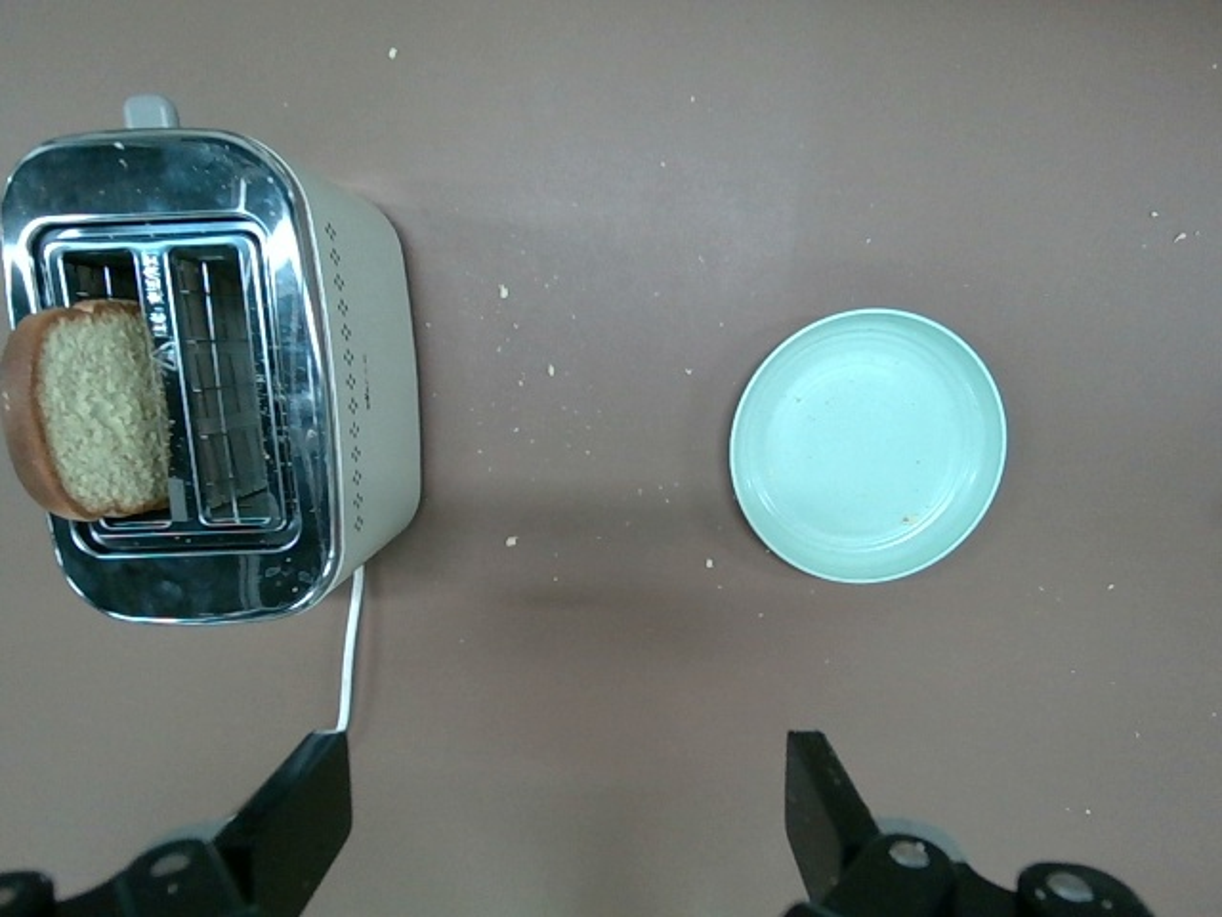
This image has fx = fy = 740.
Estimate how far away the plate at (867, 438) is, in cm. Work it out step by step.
Physical size ~ 19.7 cm
Edge pixels: (730, 446), (1005, 446)
Size in the image = 1005 - 730 = 275 px
Depth = focal length * physical size / size in the image = 740 * 19.7 / 275 = 53.0 cm
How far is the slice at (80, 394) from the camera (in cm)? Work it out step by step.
Physical size ~ 9.7 cm
Edge pixels: (63, 307), (104, 513)
Size in the image = sqrt((104 - 63)**2 + (513 - 307)**2) = 210 px
Depth = focal length * physical size / size in the image = 740 * 9.7 / 210 = 34.2 cm
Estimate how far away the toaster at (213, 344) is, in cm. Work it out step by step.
Physical size ~ 23.9 cm
Edge pixels: (188, 131), (246, 619)
Size in the image = sqrt((246 - 188)**2 + (619 - 131)**2) = 491 px
Depth = focal length * physical size / size in the image = 740 * 23.9 / 491 = 36.0 cm
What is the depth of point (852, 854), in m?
0.111
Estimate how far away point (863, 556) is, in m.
0.549
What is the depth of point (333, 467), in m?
0.376
